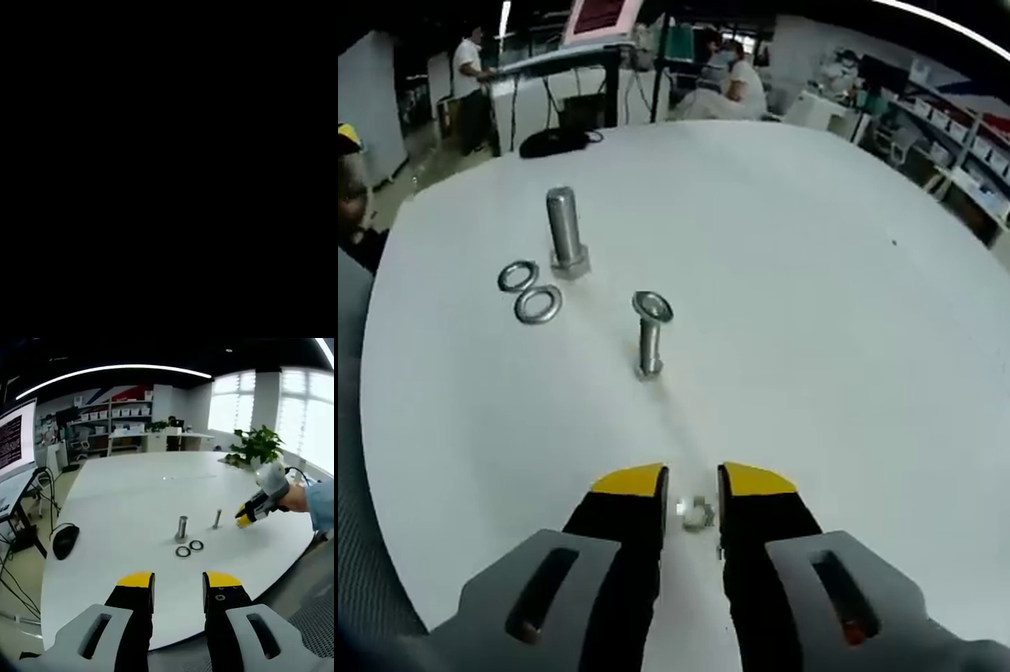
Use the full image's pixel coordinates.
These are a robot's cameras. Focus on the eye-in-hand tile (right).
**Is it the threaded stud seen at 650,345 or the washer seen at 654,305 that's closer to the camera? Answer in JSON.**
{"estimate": "washer"}

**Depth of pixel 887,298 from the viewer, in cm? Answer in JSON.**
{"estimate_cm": 24}

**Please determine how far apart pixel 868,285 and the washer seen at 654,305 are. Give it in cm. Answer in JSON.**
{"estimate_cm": 24}

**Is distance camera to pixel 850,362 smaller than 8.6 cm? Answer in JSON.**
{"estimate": false}

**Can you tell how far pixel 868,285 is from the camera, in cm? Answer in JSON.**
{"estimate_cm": 25}

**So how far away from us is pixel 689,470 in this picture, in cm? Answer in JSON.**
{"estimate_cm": 14}

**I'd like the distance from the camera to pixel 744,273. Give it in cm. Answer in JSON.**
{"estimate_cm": 23}

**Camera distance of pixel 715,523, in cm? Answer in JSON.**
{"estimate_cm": 13}

